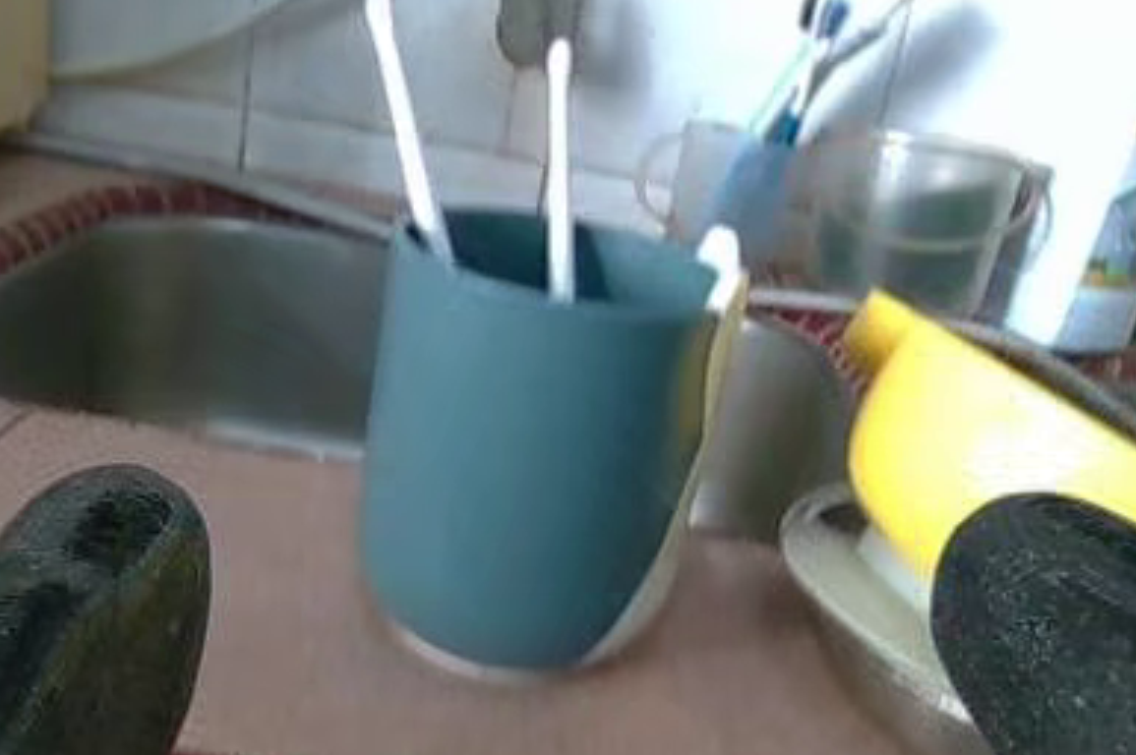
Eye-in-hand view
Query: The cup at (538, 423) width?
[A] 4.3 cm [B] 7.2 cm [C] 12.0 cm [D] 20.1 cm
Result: [B] 7.2 cm
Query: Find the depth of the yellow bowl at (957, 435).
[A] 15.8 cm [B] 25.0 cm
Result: [B] 25.0 cm
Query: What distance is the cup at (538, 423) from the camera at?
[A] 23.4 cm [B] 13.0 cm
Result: [A] 23.4 cm
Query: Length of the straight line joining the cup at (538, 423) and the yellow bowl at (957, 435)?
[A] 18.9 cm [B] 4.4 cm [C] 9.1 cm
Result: [C] 9.1 cm
